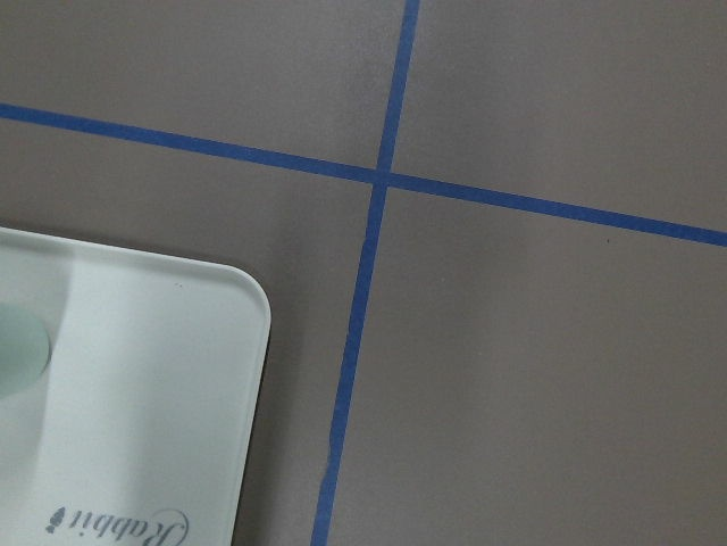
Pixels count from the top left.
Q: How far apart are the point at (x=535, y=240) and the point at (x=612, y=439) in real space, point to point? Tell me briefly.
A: Roughly 14.5 centimeters in a straight line.
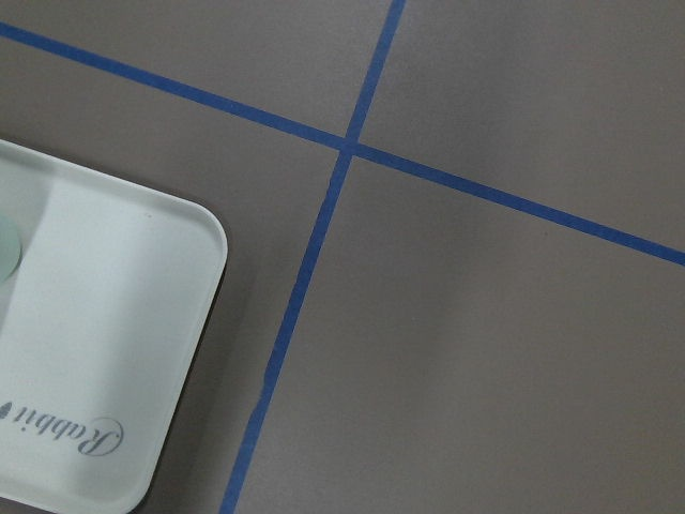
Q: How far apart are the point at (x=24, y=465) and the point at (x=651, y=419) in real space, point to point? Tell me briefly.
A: Roughly 45.2 centimeters in a straight line.
